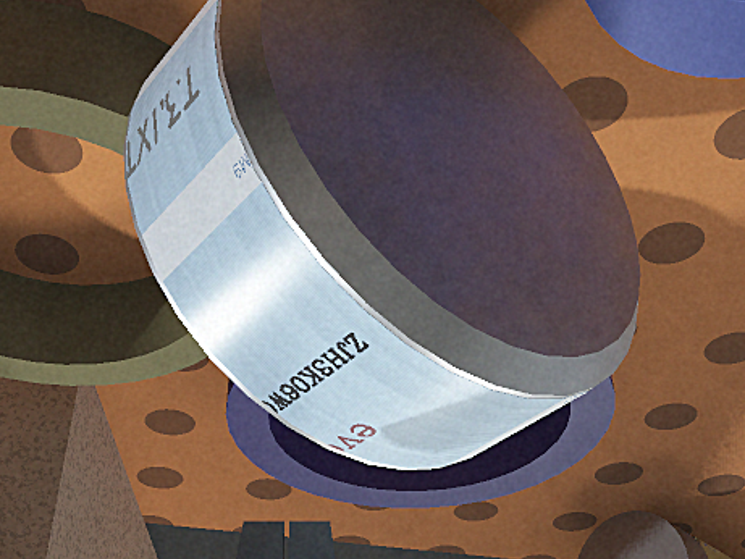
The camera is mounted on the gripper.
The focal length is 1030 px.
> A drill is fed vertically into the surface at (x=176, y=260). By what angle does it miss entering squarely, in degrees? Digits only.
50
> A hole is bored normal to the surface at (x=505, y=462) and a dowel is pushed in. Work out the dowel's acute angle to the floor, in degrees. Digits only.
0
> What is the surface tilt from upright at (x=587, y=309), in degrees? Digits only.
0
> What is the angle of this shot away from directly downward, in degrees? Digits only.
51
